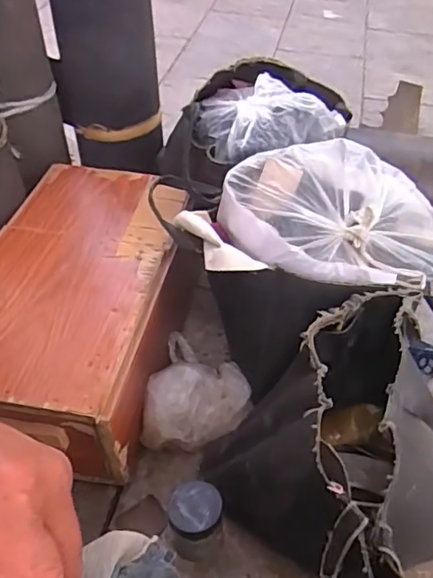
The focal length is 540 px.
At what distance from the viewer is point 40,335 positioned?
0.651 metres

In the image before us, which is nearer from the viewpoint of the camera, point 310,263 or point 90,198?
point 310,263

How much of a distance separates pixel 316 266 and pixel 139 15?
21.19 inches

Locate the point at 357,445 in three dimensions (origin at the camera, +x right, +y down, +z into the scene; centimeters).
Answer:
(17.7, 19.7, 65.7)

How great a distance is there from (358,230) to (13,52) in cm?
59.7

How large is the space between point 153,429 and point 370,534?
0.328 m

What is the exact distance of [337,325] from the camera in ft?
1.946

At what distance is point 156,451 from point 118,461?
101 millimetres

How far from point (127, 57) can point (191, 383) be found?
57.3 cm

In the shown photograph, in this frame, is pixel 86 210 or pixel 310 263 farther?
pixel 86 210

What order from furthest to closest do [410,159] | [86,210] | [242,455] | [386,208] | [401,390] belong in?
[410,159], [86,210], [386,208], [242,455], [401,390]

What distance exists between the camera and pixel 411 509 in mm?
491

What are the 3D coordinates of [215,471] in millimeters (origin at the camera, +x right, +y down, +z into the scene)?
(0, 225, 654)

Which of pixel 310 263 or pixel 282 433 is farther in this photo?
pixel 310 263

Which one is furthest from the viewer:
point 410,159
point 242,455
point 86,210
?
point 410,159

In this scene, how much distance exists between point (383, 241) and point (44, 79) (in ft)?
2.015

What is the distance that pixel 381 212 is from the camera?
0.668 metres

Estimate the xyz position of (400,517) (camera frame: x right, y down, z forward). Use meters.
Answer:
(0.171, 0.212, 0.479)

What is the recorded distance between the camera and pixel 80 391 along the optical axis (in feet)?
1.935

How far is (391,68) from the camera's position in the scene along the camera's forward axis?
5.565ft

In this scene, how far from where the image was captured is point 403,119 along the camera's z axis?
1405mm

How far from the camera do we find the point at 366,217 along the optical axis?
0.639 m

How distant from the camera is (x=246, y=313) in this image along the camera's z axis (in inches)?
26.76
